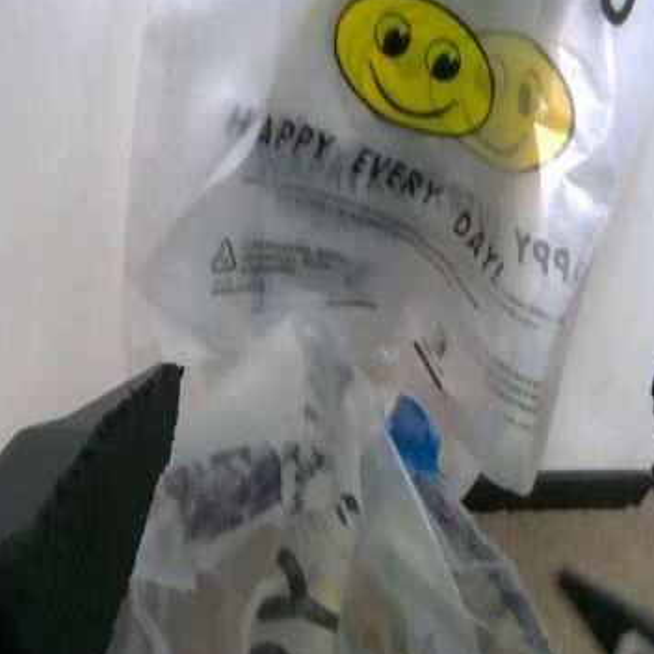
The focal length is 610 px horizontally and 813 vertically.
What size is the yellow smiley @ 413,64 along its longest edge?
10.1 centimeters
